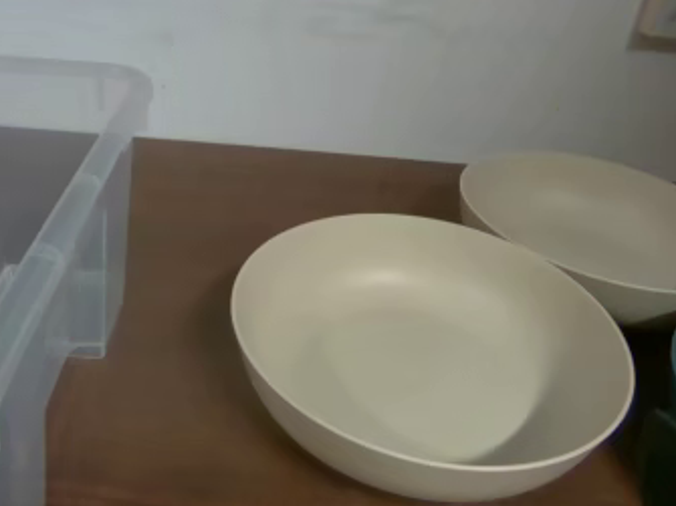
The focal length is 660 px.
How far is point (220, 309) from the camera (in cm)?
39.7
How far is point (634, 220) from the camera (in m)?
0.519
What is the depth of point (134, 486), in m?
0.283
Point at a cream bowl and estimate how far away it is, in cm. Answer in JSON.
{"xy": [436, 355], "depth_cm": 37.4}
